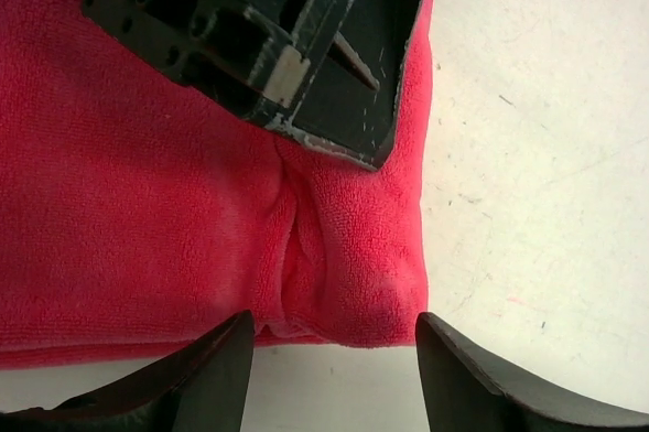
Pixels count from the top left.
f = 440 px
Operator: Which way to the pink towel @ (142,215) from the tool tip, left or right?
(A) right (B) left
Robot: B
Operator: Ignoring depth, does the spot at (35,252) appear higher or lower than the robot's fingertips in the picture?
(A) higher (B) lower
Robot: A
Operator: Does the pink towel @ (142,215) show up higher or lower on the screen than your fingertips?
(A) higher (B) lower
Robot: A
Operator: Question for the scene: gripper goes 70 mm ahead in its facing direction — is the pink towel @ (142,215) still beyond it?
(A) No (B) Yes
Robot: A
